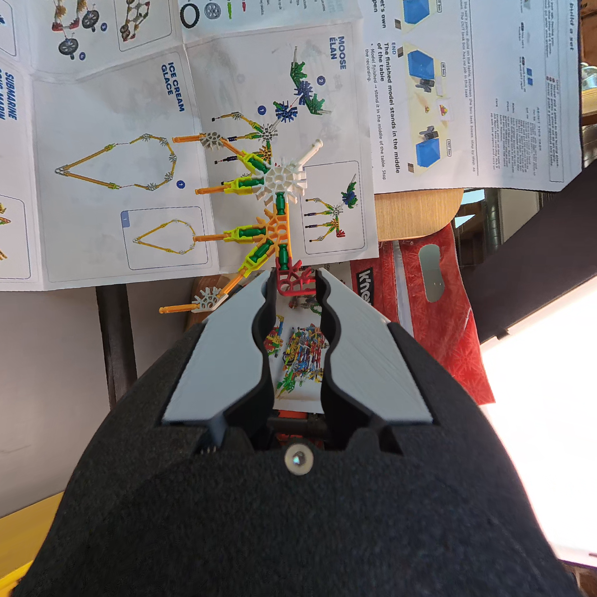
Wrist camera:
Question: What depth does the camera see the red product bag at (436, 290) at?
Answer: 22.9 centimetres.

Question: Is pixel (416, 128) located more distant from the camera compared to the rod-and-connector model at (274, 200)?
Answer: Yes.

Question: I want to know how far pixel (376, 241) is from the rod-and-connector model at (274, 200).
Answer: 10.1 centimetres.

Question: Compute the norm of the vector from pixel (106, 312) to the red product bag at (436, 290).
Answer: 32.9 centimetres.

